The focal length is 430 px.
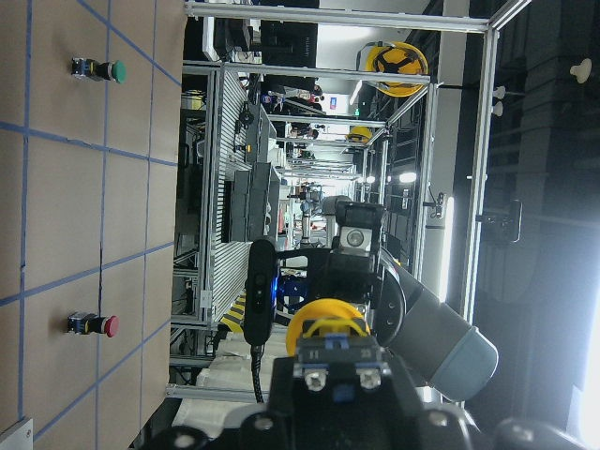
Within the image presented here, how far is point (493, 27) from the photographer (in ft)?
4.011

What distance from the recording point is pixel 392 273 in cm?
30.6

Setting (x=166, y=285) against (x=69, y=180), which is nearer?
(x=69, y=180)

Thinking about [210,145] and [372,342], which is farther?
[210,145]

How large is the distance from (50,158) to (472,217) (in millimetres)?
1095

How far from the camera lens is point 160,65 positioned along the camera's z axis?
43.89 inches

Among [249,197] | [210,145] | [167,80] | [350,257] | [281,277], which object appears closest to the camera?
[350,257]

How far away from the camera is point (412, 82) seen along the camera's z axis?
1.852 meters

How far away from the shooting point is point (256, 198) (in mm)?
1967

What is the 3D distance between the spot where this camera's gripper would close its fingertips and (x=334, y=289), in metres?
0.108

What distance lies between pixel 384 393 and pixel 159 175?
3.733 ft

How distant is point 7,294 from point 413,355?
0.557m

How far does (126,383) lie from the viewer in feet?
3.479

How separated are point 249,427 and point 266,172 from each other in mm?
1890

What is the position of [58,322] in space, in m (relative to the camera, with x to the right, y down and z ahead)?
(-0.422, 0.170, 0.743)

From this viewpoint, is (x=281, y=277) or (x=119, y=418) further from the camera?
(x=119, y=418)

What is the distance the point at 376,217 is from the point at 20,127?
577 mm

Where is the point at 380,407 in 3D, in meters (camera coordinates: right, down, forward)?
(0.023, 0.055, 0.129)

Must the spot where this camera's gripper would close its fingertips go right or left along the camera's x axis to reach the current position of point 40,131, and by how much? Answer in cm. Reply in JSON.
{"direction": "left", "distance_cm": 41.0}

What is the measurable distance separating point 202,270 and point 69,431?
0.911m

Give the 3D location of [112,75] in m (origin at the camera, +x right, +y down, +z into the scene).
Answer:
(-0.341, -0.266, 0.773)

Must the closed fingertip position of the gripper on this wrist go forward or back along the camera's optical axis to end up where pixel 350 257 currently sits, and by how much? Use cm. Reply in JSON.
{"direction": "forward", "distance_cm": 10.0}

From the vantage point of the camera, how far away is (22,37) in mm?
597

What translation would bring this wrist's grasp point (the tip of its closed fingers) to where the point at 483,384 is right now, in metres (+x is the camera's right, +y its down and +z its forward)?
(0.163, 0.099, 0.263)

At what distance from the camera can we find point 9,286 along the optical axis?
24.12 inches

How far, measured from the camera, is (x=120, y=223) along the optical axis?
960 millimetres

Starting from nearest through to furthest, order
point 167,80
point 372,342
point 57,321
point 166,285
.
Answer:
1. point 372,342
2. point 57,321
3. point 167,80
4. point 166,285
